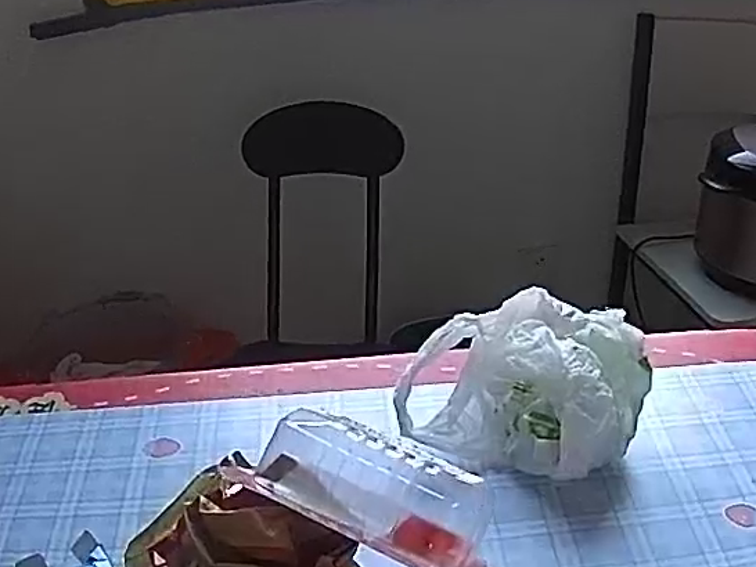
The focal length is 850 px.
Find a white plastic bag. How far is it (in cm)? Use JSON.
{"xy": [554, 379], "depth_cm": 60.3}
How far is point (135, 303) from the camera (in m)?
1.456
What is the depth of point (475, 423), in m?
0.643
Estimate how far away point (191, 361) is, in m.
1.398
